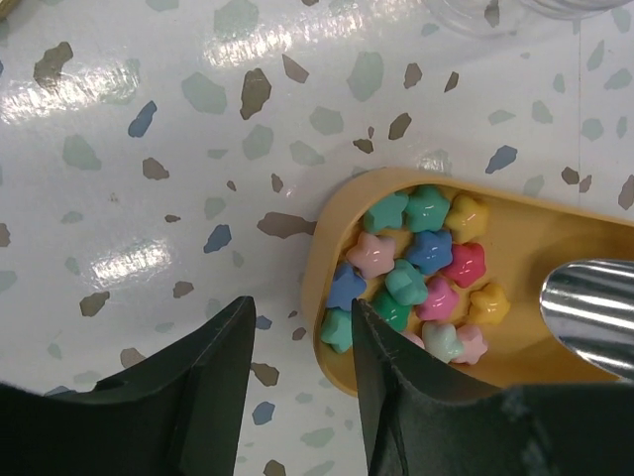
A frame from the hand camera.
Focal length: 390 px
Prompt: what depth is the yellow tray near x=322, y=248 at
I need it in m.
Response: Roughly 0.160 meters

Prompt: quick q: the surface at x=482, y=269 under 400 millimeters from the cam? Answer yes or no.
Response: Yes

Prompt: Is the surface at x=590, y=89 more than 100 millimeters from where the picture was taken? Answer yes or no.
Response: Yes

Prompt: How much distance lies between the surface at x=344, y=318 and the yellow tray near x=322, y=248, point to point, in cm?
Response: Roughly 4.2 centimeters

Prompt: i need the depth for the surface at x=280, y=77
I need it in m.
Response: Roughly 0.161 meters

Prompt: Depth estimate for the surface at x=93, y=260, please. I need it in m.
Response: Roughly 0.165 meters

